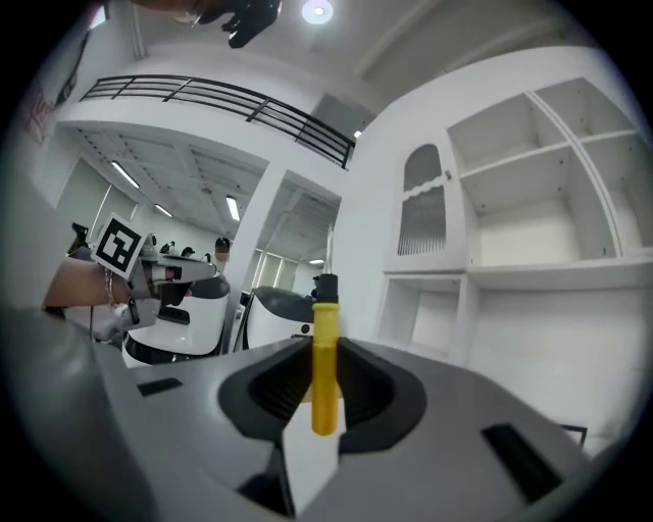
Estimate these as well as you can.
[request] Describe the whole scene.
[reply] A grey gripper with black jaws holds a yellow-handled tool upright in the middle of a wide fisheye view. Behind it are white walls with empty white shelves on the right, and a dark railing runs along an upper level. On the left, an arm is near another device that carries a square black and white marker.
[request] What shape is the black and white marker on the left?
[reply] The marker is square.
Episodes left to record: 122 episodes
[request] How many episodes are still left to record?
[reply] There are 122 episodes left to record.
[request] The surface at (315, 145) vs the surface at (430, 165): how much deeper into the scene is the first? In mm, please. Leave out the unit.
[reply] 1507
[request] Any idea how far the surface at (309, 185) is from the surface at (437, 241)? In mm, please. Leave out the unit.
[reply] 1777
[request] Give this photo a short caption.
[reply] Gripper holding a tool in a white room
[request] Distance between the yellow handle at (324, 370) and the surface at (455, 192) please
In mm, please. Leave out the unit.
[reply] 574
